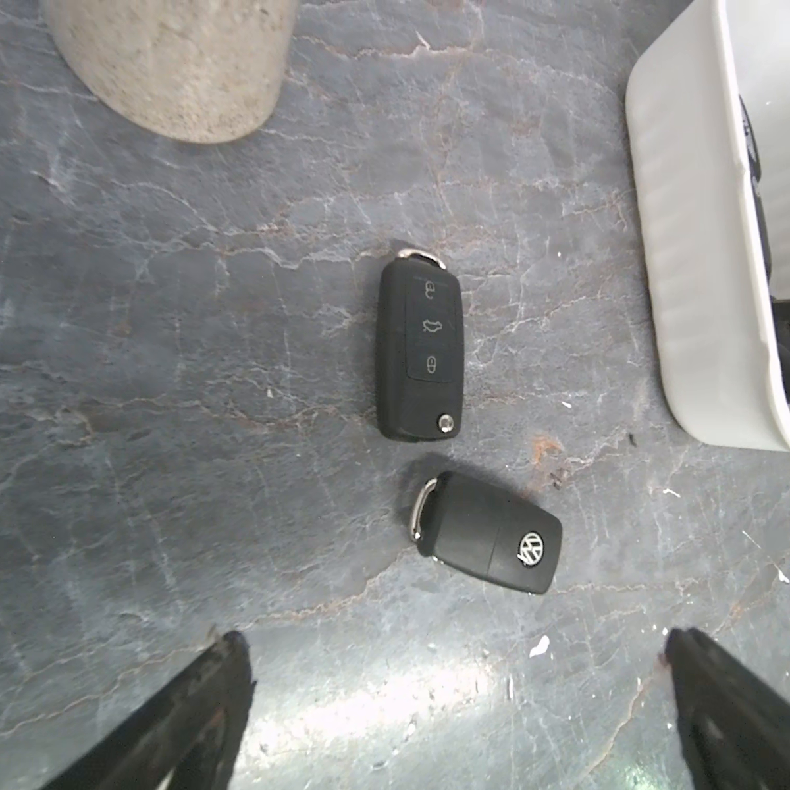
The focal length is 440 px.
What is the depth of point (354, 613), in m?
0.157
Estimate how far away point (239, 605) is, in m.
0.139
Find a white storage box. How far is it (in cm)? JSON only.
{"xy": [755, 51], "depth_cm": 28.1}
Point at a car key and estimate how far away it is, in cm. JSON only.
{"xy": [421, 305], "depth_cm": 16.3}
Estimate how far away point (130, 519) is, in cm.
12.7
